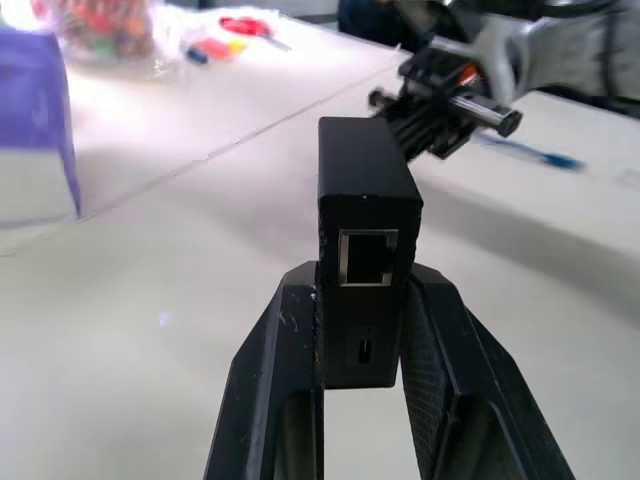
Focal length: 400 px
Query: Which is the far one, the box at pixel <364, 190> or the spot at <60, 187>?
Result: the spot at <60, 187>
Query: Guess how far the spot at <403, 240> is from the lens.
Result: 0.080 m
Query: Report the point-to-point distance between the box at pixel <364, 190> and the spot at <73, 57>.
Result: 0.402 m
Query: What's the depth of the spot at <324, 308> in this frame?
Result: 0.086 m
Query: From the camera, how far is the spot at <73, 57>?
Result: 0.360 m
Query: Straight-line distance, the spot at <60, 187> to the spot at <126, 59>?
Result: 0.245 m
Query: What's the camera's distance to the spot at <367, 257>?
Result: 0.082 m
